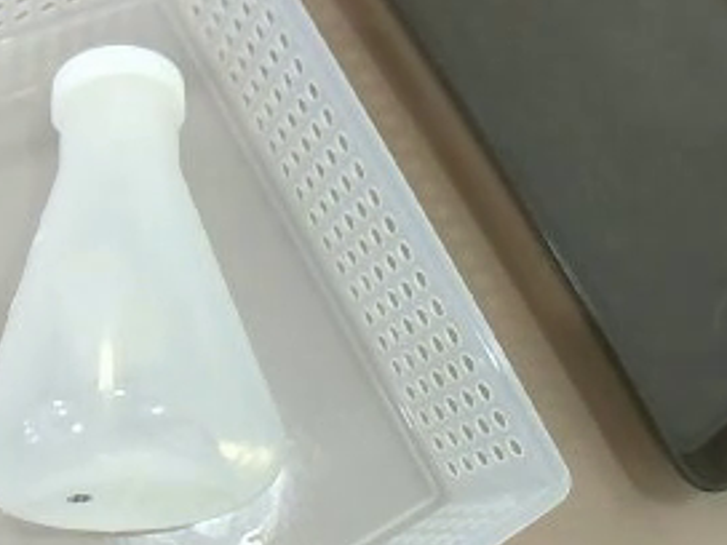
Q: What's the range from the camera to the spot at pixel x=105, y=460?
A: 275 millimeters, roughly.
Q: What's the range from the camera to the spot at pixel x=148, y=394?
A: 283 millimeters, roughly.
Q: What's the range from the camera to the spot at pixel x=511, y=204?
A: 460 millimeters, roughly.
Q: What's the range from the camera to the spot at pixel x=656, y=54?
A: 522 millimeters, roughly.
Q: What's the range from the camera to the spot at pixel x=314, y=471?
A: 386 millimeters, roughly.
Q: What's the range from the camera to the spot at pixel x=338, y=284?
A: 409 millimeters, roughly.
